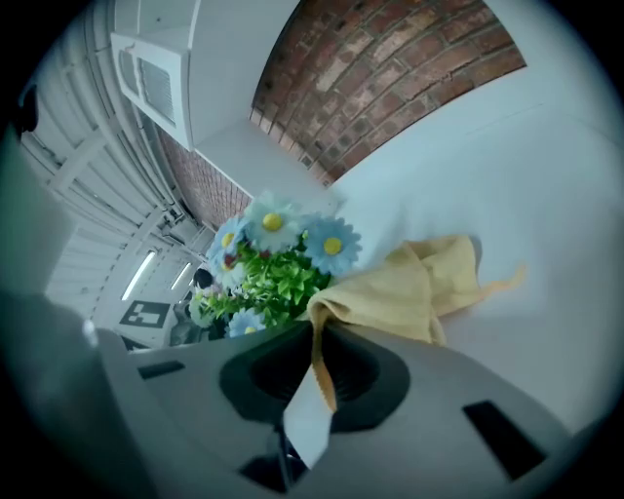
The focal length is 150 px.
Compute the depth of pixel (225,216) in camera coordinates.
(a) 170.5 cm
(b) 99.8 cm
a
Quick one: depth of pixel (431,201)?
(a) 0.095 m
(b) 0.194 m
b
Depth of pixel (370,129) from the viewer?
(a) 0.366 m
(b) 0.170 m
a
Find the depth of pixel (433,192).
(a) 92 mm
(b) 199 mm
b
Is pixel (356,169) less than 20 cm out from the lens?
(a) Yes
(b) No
b
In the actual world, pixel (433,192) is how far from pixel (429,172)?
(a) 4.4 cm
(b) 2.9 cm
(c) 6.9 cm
c
